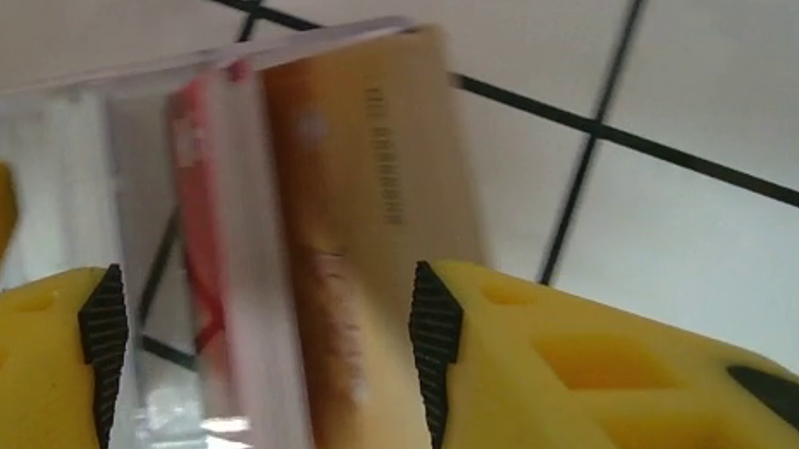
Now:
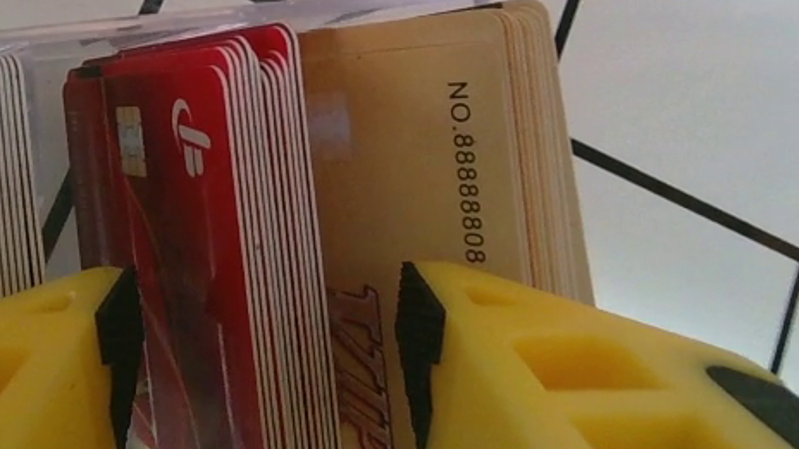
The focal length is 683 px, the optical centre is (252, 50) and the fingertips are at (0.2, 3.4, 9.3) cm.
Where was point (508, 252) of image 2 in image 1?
[423, 216]
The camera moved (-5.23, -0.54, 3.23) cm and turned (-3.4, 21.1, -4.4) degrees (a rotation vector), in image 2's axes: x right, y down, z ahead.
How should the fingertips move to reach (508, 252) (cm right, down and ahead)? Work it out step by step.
Same point in image 1: (423, 216)
Lens distortion: small
Corrected for the turn = (423, 216) rotated by (3.4, -21.1, 4.4) degrees = (156, 173)
Shift in x = 156 - 508 = -352 px
Pixels from centre = 156 - 252 = -96 px
Depth = (focal length * move right - pixels from centre * move ahead) / shift = (683 * (-5.23) - (-96) * 3.23) / (-352) = (-3572.09 - (-310.08)) / (-352) = -3262.01 / (-352) = 9.3 cm
Right of the camera = (x - centre x) * depth / focal length = (508 - 252) * 9.3 / 683 = 3.5 cm
Down from the camera = (y - centre y) * depth / focal length = (252 - 50) * 9.3 / 683 = 2.8 cm
Offset = (right, down, depth) - fingertips = (3.5, 2.8, 9.3) - (0.2, 3.4, 9.3) = (3.3, -0.6, 0.0) cm
If I closed now, would that point be between the fingertips? maybe
